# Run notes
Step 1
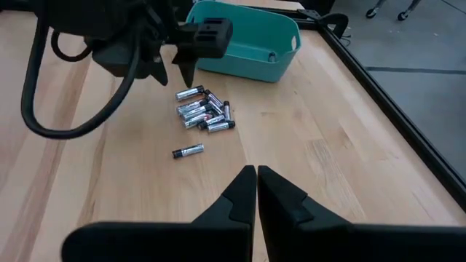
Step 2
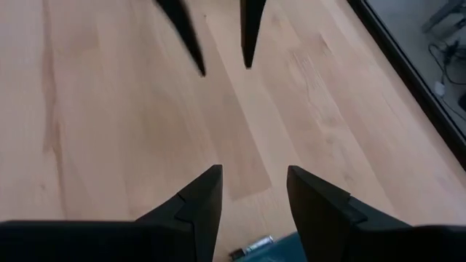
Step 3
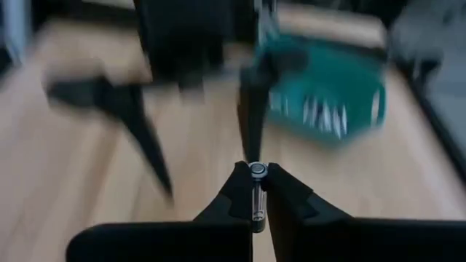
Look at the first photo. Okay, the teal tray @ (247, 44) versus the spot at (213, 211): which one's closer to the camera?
The spot at (213, 211).

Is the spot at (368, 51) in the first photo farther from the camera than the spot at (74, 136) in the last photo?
Yes.

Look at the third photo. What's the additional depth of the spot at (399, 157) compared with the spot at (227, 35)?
0.19 metres.

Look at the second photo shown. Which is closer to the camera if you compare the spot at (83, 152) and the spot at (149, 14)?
The spot at (83, 152).

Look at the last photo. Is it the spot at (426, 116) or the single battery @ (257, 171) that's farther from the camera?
The spot at (426, 116).

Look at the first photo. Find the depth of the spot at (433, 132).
1.91 metres.

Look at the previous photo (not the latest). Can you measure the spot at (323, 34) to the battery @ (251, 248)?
0.35 metres.

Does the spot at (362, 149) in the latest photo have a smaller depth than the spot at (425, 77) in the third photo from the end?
Yes.

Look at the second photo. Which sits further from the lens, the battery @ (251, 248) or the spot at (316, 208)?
The battery @ (251, 248).

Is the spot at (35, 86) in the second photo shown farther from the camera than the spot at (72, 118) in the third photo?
No.

